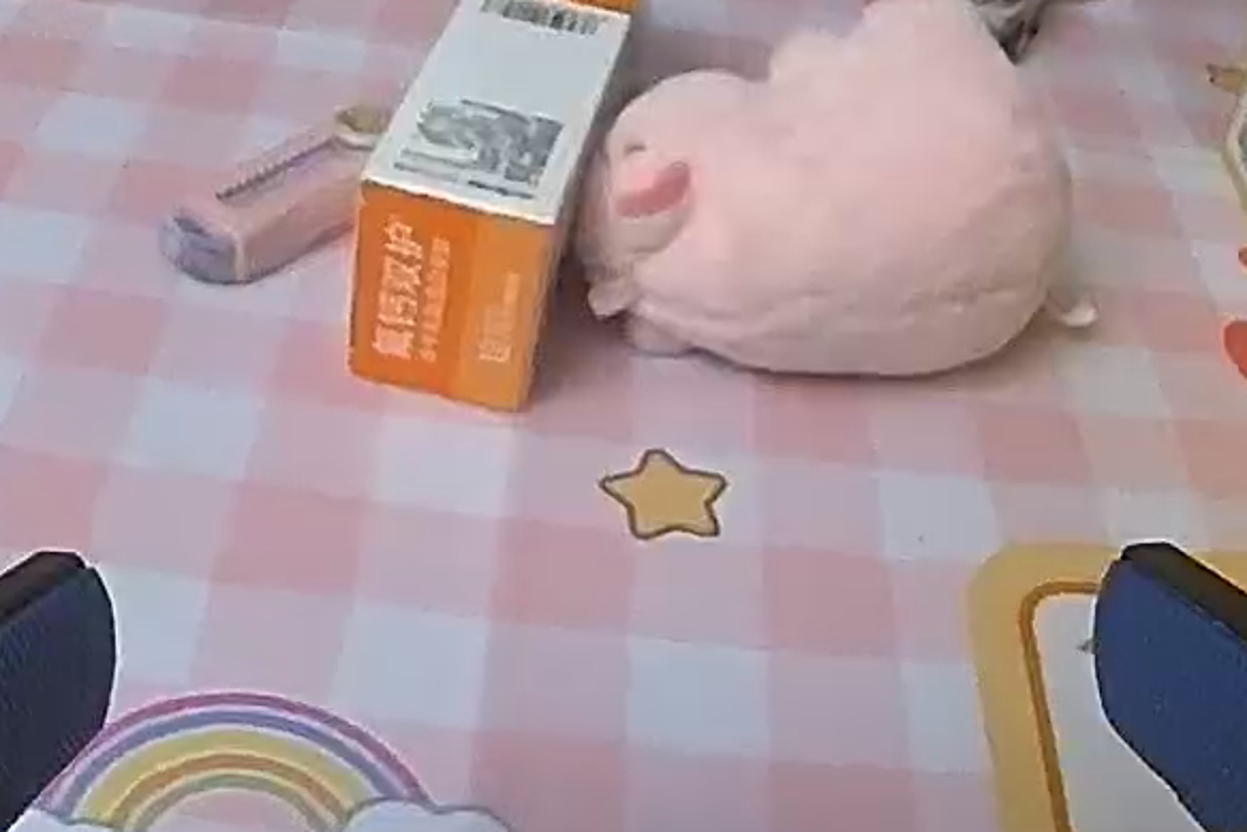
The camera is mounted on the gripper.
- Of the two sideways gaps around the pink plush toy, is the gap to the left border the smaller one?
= no
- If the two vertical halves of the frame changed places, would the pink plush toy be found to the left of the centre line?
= yes
